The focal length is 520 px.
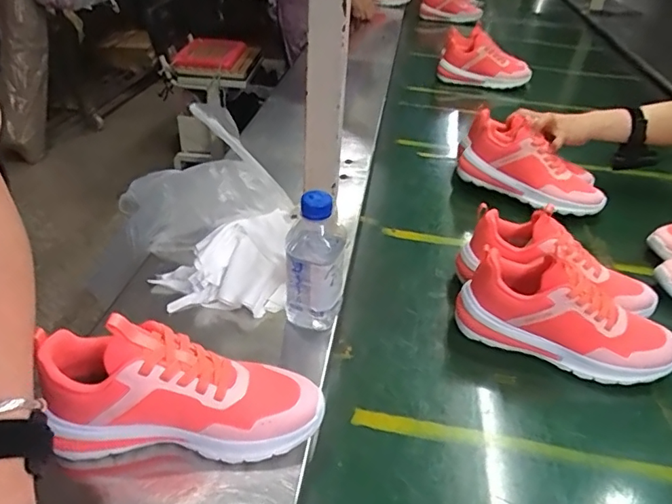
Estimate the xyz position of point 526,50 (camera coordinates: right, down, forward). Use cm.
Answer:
(68.1, -72.0, 185.2)

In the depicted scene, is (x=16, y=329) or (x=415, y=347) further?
(x=415, y=347)

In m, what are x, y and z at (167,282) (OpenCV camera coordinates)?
(-0.209, 0.037, 0.640)

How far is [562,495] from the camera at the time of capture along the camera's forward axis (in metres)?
0.481

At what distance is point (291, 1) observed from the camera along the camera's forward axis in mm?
1656

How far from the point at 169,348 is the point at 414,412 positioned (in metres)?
0.264

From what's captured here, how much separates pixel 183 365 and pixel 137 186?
0.475 metres

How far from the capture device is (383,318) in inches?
26.62

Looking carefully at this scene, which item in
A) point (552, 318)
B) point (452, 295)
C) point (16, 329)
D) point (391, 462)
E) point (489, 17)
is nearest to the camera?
point (16, 329)

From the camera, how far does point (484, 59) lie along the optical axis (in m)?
1.339

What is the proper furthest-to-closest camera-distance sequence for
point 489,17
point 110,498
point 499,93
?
1. point 489,17
2. point 499,93
3. point 110,498

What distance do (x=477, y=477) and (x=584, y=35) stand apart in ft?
5.875

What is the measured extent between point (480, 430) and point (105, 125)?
2492 millimetres

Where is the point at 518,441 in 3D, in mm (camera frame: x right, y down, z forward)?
(186, 193, 529)

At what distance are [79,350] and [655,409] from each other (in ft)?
1.932

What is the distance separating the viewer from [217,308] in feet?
1.999

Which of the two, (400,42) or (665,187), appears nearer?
(665,187)

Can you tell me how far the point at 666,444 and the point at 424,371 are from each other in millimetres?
252

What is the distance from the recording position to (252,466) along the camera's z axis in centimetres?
45.4

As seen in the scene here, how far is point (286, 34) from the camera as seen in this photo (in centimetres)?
173.0

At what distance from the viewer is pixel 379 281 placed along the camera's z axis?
2.357 feet

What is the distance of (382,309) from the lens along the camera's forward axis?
688 millimetres

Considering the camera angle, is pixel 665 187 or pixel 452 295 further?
pixel 665 187
